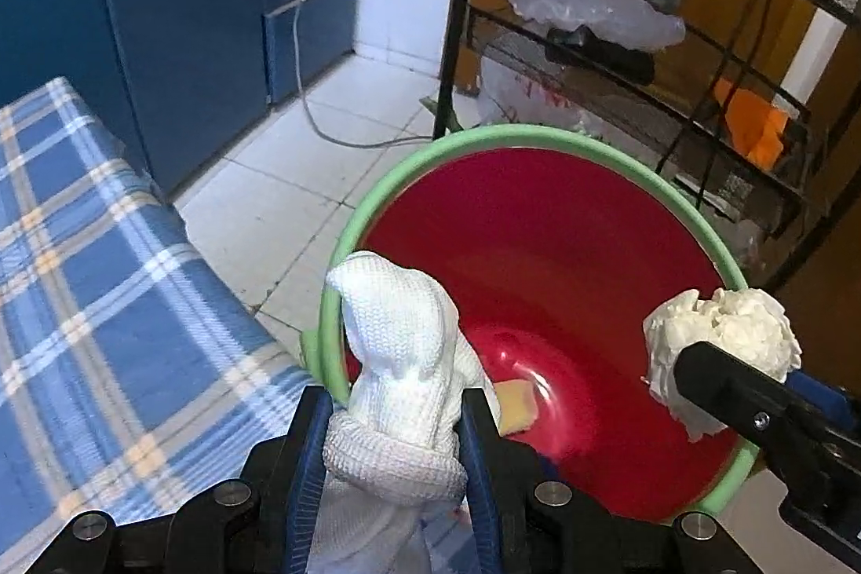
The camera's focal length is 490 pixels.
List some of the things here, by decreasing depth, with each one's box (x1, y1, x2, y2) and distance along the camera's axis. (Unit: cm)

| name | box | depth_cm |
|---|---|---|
| clear plastic bag | [478, 57, 659, 168] | 53.3 |
| yellow sponge | [494, 379, 538, 437] | 43.4 |
| orange plastic bag | [714, 79, 789, 172] | 38.8 |
| red plastic bucket | [310, 126, 756, 521] | 35.3 |

